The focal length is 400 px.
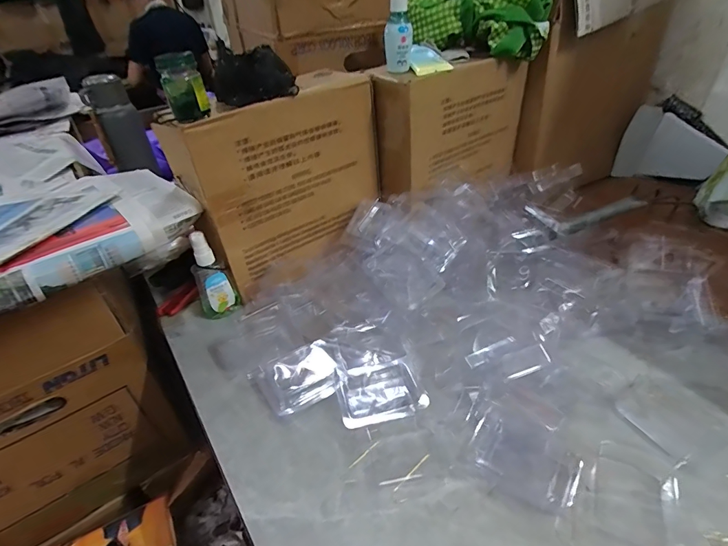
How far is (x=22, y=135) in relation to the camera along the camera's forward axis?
1021 mm

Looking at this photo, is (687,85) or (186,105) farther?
(687,85)

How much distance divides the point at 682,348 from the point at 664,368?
0.044 metres

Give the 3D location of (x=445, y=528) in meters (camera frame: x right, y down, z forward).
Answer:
(0.071, 0.222, 0.346)

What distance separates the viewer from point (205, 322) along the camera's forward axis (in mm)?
585

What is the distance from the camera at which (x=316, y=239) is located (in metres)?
0.642

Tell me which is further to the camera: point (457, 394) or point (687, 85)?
point (687, 85)

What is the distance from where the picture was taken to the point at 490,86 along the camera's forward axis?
64.6 centimetres

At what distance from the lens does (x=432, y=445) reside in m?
0.405

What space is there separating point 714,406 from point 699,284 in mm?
163

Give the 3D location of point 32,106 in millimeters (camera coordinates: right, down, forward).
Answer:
(-891, -449, 1071)

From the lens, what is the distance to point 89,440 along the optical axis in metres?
0.636

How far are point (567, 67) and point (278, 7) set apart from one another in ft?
1.629

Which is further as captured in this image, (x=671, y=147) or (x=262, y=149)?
(x=671, y=147)

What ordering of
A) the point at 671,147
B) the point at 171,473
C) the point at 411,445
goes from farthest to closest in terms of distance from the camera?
the point at 671,147 → the point at 171,473 → the point at 411,445

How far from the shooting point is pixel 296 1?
26.68 inches

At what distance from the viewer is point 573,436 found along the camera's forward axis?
1.325 feet

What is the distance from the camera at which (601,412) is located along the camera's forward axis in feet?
1.391

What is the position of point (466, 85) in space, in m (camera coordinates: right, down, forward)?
(0.156, -0.287, 0.610)

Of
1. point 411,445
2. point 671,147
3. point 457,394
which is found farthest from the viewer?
point 671,147

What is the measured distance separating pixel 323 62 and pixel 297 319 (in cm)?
48.4

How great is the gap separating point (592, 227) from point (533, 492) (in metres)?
0.426

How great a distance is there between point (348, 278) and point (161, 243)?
25.0 cm
